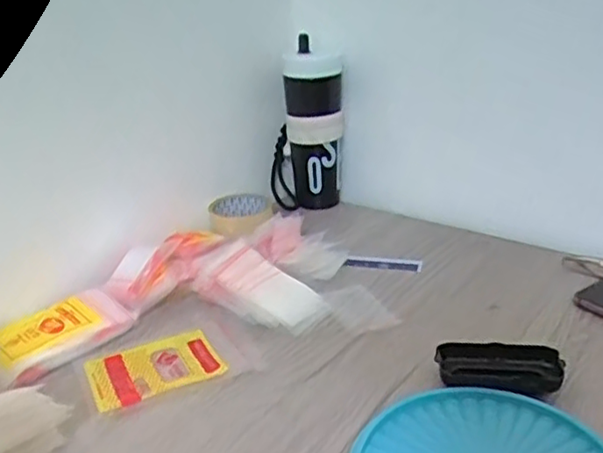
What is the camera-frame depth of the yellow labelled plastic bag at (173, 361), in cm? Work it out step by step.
Edges: (89, 388), (251, 340)
Real size across the line of sight ~ 17.0 cm
Apparent size = sqrt((251 - 89)**2 + (388 - 340)**2) = 169 px
Focal length ~ 650 px
Distance from the camera = focal length * real size / apparent size = 650 * 17.0 / 169 = 65.4 cm
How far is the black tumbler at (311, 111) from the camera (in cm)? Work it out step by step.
Edges: (304, 32), (295, 210)
Real size across the line of sight ~ 24.9 cm
Apparent size = sqrt((304 - 295)**2 + (210 - 32)**2) = 178 px
Distance from the camera = focal length * real size / apparent size = 650 * 24.9 / 178 = 90.9 cm
